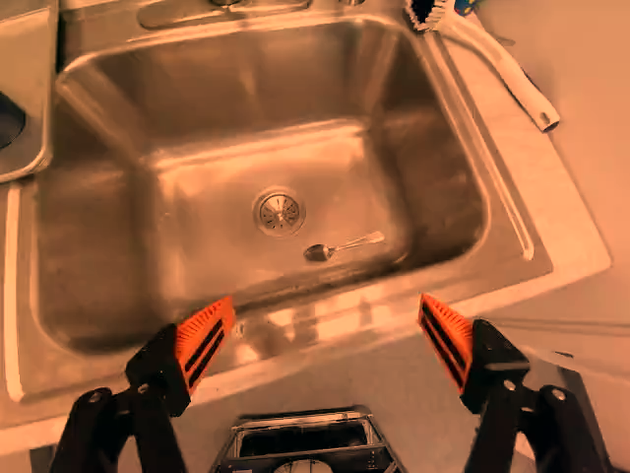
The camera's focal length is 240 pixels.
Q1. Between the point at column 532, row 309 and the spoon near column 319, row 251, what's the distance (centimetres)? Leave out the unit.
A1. 43.1

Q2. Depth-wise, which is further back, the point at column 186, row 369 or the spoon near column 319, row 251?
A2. spoon near column 319, row 251

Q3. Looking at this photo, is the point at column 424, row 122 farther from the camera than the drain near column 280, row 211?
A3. No.

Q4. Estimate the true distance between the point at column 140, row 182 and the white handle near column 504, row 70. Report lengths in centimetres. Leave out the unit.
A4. 65.0

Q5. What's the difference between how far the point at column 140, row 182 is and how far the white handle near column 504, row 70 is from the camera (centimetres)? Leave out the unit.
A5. 10.6

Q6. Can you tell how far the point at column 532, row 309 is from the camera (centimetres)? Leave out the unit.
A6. 45.2

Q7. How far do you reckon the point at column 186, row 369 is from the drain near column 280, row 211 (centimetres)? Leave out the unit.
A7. 39.8

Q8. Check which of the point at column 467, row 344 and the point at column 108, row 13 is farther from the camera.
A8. point at column 108, row 13

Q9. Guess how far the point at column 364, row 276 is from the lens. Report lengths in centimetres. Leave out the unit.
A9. 46.5

